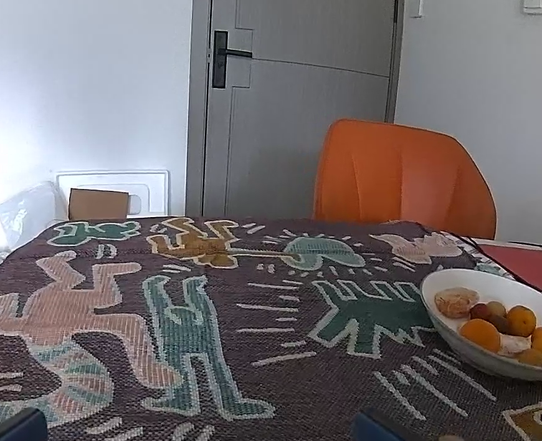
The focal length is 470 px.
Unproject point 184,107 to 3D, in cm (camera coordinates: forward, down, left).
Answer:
(180.2, -45.8, 33.1)

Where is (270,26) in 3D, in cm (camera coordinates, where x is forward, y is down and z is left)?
(177.8, -79.2, -1.8)

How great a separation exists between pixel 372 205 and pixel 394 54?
1.185 metres

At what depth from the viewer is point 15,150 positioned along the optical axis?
5.499 feet

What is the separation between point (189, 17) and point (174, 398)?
1.680 m

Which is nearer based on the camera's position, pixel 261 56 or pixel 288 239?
pixel 288 239

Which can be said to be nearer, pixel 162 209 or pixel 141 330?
pixel 141 330

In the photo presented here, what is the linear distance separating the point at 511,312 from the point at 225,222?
426 mm

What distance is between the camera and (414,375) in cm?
38.1

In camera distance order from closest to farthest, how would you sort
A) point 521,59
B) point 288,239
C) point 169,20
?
1. point 288,239
2. point 521,59
3. point 169,20

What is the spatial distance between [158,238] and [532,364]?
1.575 feet

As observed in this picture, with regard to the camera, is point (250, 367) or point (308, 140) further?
point (308, 140)

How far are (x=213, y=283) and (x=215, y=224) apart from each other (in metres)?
0.201

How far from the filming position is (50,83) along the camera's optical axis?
1636 mm

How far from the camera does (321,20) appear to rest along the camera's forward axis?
5.958 ft

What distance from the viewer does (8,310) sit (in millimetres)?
399

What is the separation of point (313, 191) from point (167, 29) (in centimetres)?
91.4

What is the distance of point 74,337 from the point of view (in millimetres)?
369

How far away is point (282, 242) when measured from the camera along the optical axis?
2.069ft

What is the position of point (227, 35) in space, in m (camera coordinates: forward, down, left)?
(1.750, -0.743, 0.152)

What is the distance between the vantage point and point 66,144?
1.726 metres

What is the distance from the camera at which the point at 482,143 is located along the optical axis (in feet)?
4.691

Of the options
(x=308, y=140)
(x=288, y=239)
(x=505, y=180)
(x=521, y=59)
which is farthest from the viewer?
(x=308, y=140)
